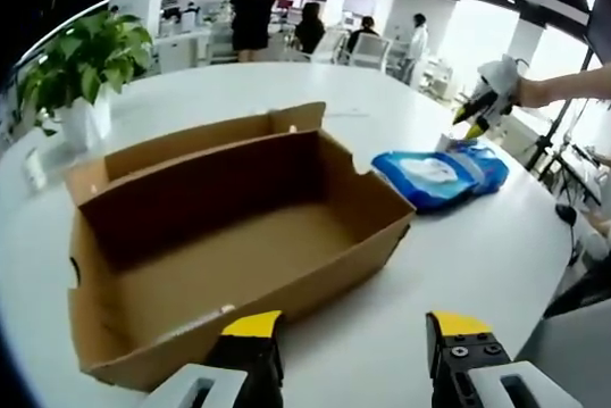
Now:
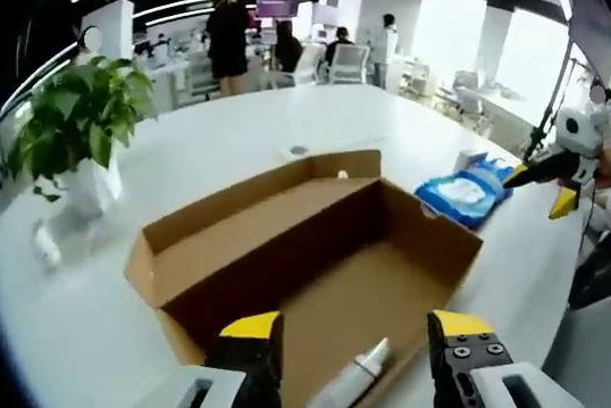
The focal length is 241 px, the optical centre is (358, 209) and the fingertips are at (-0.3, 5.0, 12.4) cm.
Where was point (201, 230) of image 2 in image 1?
[154, 164]
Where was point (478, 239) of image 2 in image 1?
[408, 204]
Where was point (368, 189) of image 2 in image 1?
[301, 136]
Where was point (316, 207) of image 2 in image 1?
[238, 144]
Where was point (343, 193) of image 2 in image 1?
[272, 136]
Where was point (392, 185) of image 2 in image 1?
[328, 137]
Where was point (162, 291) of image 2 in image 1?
[88, 197]
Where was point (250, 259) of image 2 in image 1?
[167, 177]
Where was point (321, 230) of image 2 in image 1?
[249, 169]
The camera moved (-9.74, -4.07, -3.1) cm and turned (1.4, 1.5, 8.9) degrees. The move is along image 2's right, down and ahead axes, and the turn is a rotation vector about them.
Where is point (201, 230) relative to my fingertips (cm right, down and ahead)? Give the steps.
In image 1: (154, 164)
Lens distortion: too large to triangulate
Depth: about 28.1 cm
Right of the camera: about -21.7 cm
Down from the camera: about 2.9 cm
From the fingertips = (right, down, depth) - fingertips = (-21.7, 2.9, 28.1) - (-0.3, 5.0, 12.4) = (-21.4, -2.1, 15.7) cm
Between the fingers? no
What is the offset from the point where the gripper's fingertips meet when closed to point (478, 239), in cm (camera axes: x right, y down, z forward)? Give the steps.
In image 1: (408, 204)
Lens distortion: too large to triangulate
Depth: about 24.6 cm
Right of the camera: about 13.6 cm
Down from the camera: about 3.4 cm
From the fingertips = (right, down, depth) - fingertips = (13.6, 3.4, 24.6) - (-0.3, 5.0, 12.4) = (13.9, -1.6, 12.2) cm
Between the fingers? no
